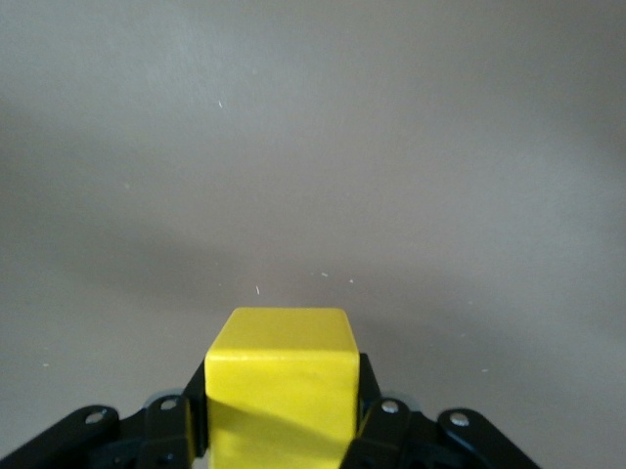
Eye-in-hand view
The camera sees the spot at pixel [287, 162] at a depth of 0.283 m.
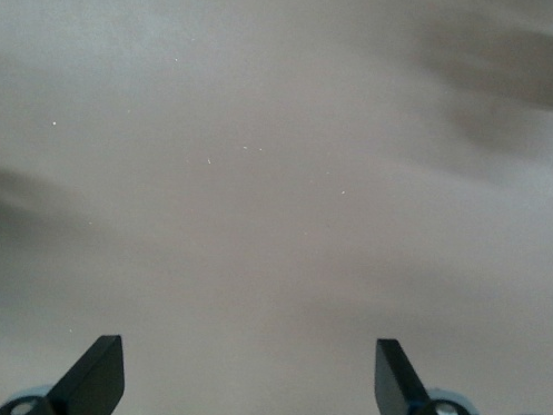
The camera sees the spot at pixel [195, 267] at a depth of 0.634 m.
